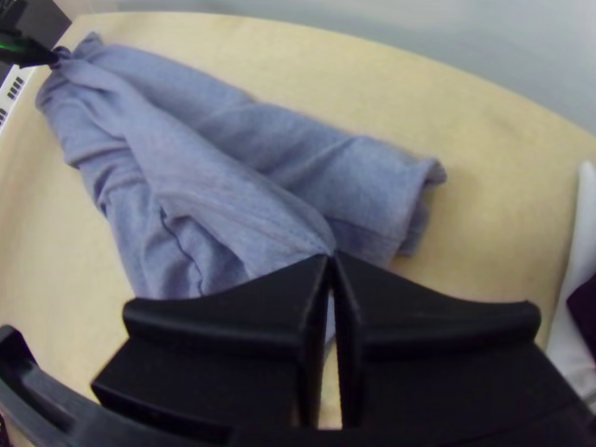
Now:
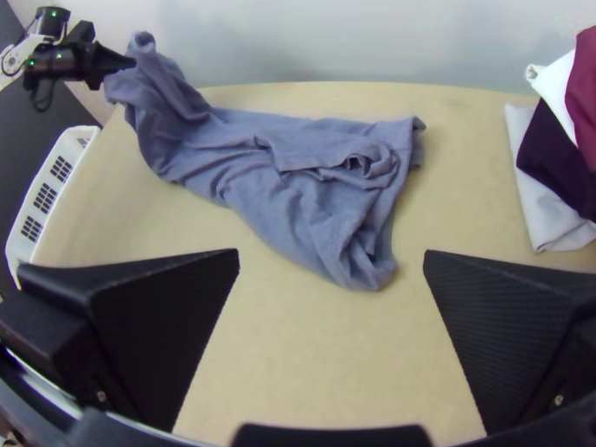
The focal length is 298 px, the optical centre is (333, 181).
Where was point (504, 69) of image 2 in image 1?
[576, 78]
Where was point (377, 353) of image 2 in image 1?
out of view
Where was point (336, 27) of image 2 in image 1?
out of view
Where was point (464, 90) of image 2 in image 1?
[523, 104]
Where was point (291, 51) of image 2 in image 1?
out of view
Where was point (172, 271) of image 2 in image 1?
on the gripper
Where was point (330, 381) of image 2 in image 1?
out of view
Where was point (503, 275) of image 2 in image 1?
on the gripper
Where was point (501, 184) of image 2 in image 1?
hidden
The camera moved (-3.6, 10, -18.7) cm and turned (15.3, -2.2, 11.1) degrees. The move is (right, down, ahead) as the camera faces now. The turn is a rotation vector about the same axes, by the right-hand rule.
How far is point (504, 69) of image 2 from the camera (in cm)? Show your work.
In image 1: (576, 78)
Lens distortion: too large to triangulate
Estimated depth ≈ 47.1 cm
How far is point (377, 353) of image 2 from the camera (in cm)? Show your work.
In image 1: out of view, so can't triangulate
Estimated depth ≈ 25.2 cm
